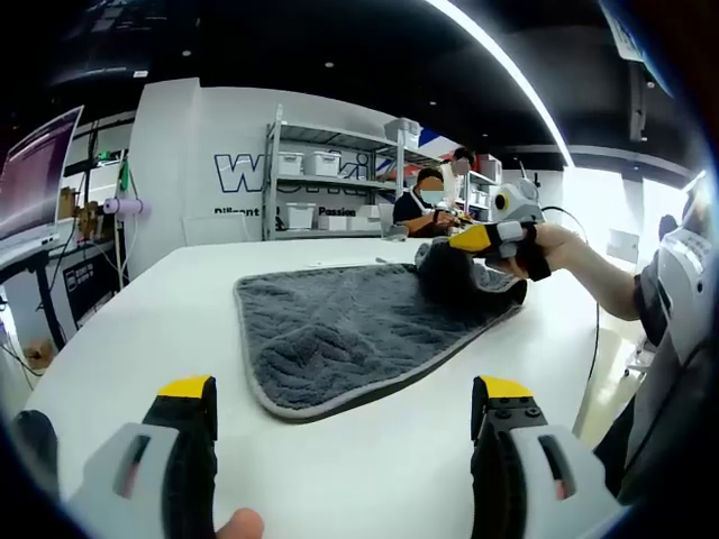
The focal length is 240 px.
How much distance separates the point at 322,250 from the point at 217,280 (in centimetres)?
45.6

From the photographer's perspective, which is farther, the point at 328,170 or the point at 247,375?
the point at 328,170

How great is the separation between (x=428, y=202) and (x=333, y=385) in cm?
195.3

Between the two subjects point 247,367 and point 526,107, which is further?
point 526,107

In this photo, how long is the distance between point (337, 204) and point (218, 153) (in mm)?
1876

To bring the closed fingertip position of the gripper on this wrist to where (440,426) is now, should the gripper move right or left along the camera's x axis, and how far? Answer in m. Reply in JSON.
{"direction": "right", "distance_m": 0.063}

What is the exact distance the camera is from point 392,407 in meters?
0.156

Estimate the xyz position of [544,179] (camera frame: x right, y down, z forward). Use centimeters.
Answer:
(507.2, -249.7, 447.5)

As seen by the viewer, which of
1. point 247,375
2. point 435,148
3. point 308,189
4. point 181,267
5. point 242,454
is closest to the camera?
point 242,454

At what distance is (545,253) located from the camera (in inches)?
10.29

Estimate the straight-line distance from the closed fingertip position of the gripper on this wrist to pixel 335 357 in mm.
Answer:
78

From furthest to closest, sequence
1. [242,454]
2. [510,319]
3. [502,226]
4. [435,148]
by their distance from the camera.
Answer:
1. [435,148]
2. [510,319]
3. [502,226]
4. [242,454]

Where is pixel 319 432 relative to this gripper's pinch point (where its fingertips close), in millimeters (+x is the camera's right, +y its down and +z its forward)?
(-21, 55, 5)

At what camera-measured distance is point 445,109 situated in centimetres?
339.7

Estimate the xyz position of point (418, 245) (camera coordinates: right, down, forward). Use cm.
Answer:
(31.2, -13.2, 113.5)

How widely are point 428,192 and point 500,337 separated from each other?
1.845m

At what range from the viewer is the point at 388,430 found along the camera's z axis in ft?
0.436

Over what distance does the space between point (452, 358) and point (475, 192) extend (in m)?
5.844

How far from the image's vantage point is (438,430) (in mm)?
129

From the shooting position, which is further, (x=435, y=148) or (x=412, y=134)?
(x=435, y=148)

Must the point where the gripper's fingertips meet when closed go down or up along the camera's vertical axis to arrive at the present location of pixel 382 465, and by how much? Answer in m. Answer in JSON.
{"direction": "down", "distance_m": 0.063}

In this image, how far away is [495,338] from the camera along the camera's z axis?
0.249m

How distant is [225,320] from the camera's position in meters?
0.276

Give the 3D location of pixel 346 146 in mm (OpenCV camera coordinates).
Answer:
(-127, -1886, 3214)

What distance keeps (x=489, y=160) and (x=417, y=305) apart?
20.807 feet

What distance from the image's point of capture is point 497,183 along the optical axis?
4.876 m

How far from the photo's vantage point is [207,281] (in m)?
0.438
